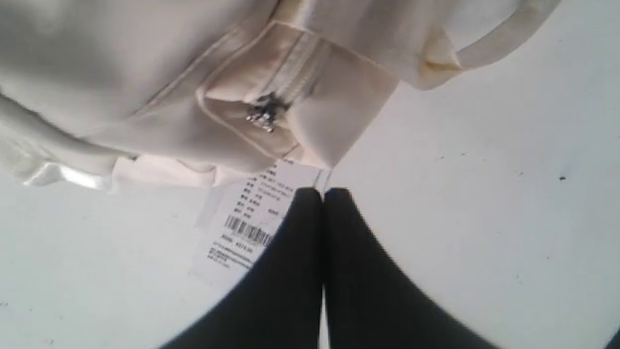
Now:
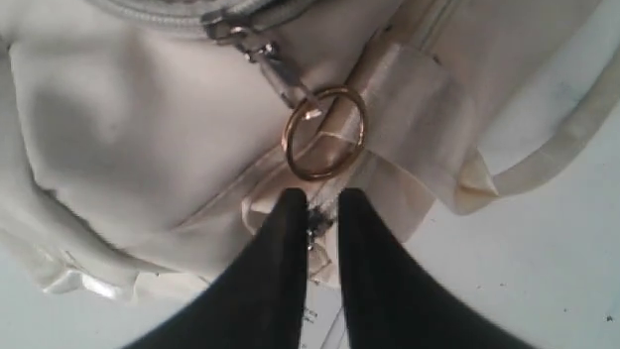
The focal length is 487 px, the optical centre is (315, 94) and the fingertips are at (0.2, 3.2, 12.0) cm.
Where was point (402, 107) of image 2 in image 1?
out of view
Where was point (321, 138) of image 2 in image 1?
[273, 27]
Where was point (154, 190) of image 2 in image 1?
[103, 81]
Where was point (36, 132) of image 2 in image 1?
out of view
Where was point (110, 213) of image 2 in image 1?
[61, 105]
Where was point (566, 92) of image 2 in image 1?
out of view
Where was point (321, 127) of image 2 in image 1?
[273, 16]
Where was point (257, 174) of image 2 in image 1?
[208, 63]
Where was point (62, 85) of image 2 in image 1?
out of view
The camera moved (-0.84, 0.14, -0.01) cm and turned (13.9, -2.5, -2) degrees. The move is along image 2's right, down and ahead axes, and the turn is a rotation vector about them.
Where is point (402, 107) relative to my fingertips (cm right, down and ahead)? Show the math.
In image 1: out of view, so can't triangulate
Estimated depth ~ 16.2 cm
Right of the camera = (x - centre x) * depth / focal length = (402 - 315) * 16.2 / 487 = 2.9 cm
Down from the camera = (y - centre y) * depth / focal length = (107 - 94) * 16.2 / 487 = 0.4 cm
Offset = (right, down, depth) - fingertips = (2.9, 0.4, 16.2) - (0.2, 3.2, 12.0) = (2.7, -2.8, 4.2) cm
Between the fingers? no
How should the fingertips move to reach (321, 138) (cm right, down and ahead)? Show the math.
In image 1: (273, 27)
Lens distortion: small
Corrected for the turn = (273, 27) rotated by (-13.9, 2.5, 2) degrees = (295, 145)
Shift in x = 295 - 321 = -26 px
Pixels from centre = 295 - 315 = -20 px
Depth = (focal length * move right - pixels from centre * move ahead) / shift = (487 * (-0.84) - (-20) * (-0.01)) / (-26) = (-409.08 - 0.2) / (-26) = -409.28 / (-26) = 15.7 cm
Right of the camera = (x - centre x) * depth / focal length = (321 - 315) * 15.7 / 487 = 0.2 cm
Down from the camera = (y - centre y) * depth / focal length = (138 - 94) * 15.7 / 487 = 1.4 cm
Offset = (right, down, depth) - fingertips = (0.2, 1.4, 15.7) - (0.2, 3.2, 12.0) = (0.0, -1.8, 3.7) cm
Between the fingers? no
